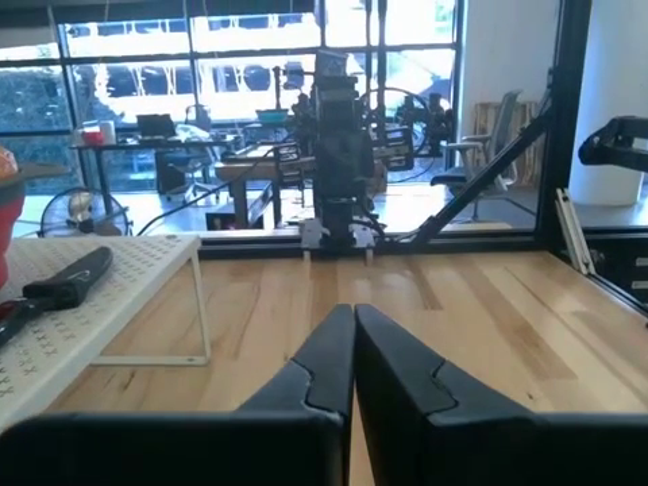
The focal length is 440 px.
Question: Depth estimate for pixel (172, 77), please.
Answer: approximately 12.7 ft

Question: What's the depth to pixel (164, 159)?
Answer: approximately 12.7 ft

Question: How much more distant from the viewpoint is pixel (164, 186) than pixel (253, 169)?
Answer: approximately 6.3 ft

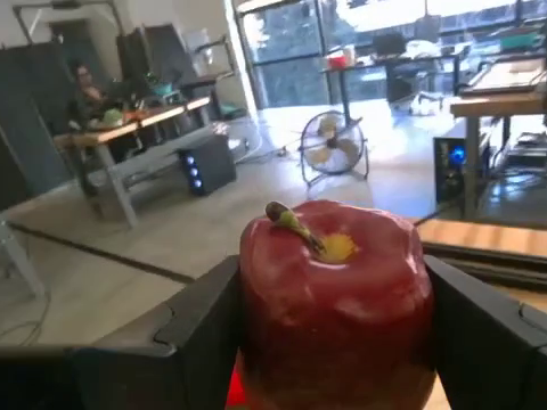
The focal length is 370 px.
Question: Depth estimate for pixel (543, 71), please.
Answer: approximately 5.6 ft

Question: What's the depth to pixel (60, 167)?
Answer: approximately 13.7 ft

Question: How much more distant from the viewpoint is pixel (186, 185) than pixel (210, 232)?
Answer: approximately 3.8 ft

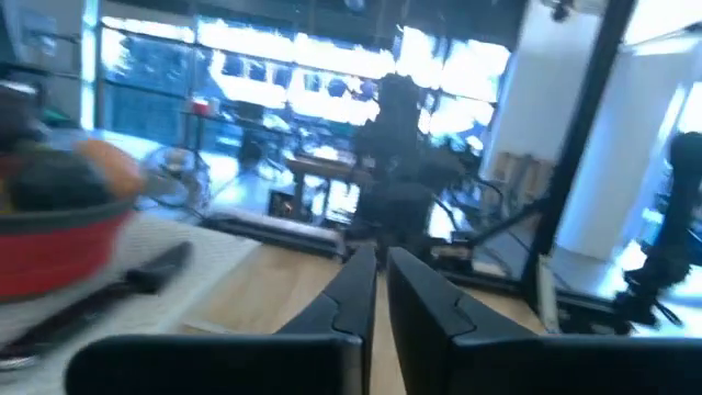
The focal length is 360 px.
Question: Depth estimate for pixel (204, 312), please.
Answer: approximately 1.7 ft

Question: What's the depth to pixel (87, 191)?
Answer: approximately 0.8 ft

